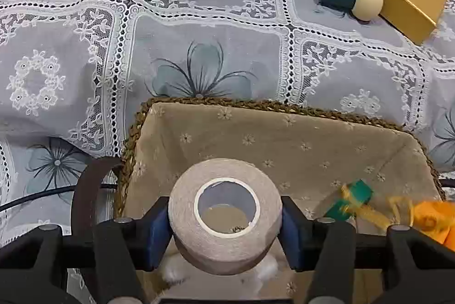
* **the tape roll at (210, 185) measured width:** 1.7 inches
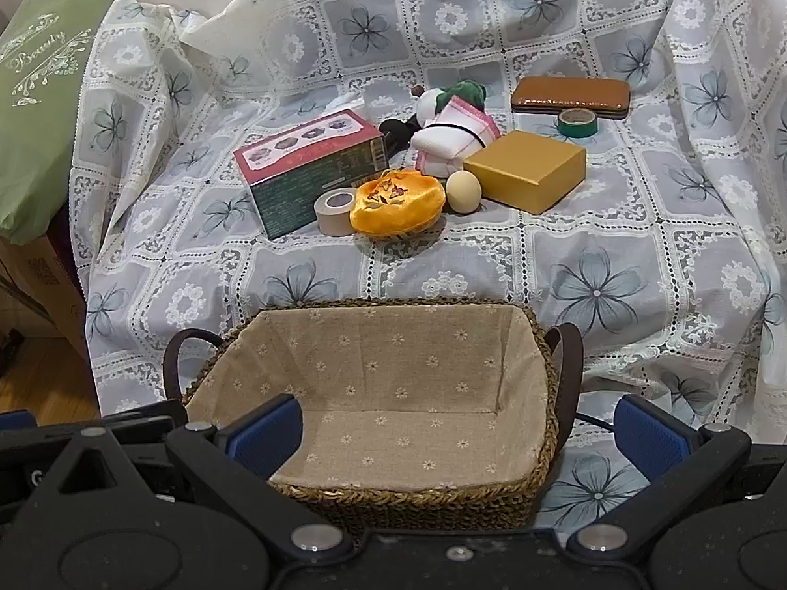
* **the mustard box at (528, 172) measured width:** 4.1 inches
